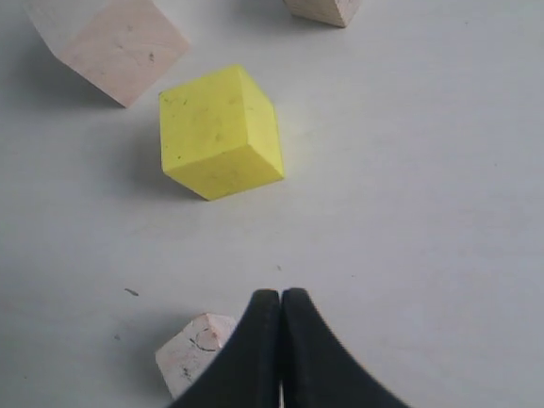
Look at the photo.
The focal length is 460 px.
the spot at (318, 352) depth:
0.086 m
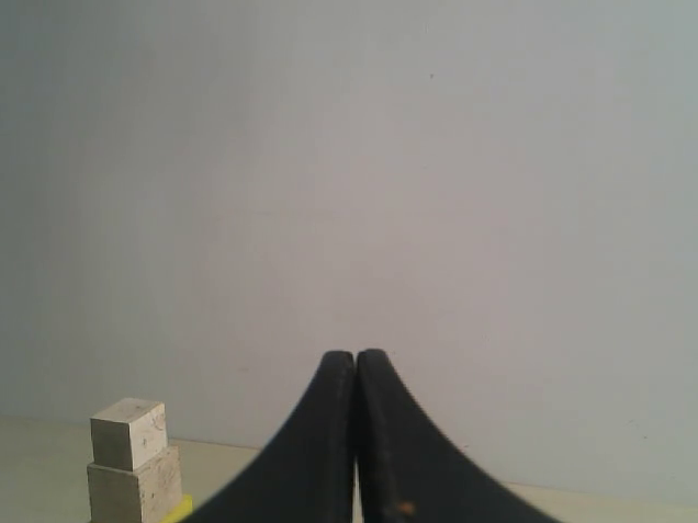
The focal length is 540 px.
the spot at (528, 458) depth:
0.739 m
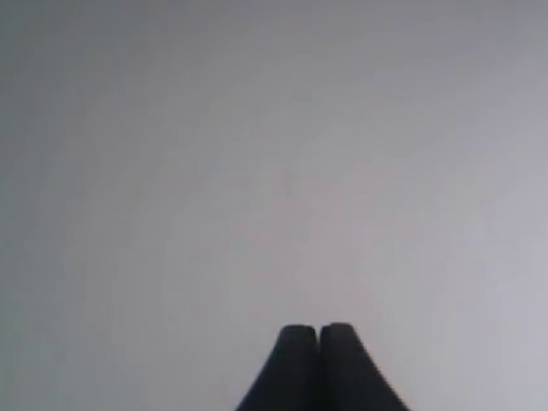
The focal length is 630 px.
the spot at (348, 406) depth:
0.086 m
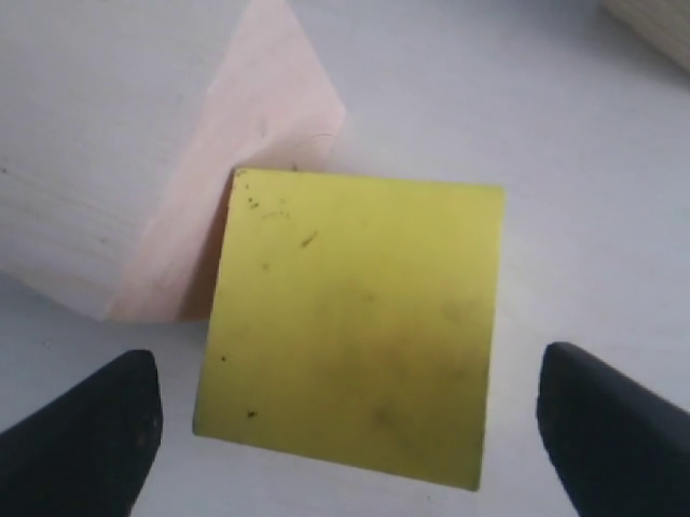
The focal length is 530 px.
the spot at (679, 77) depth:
0.161 m
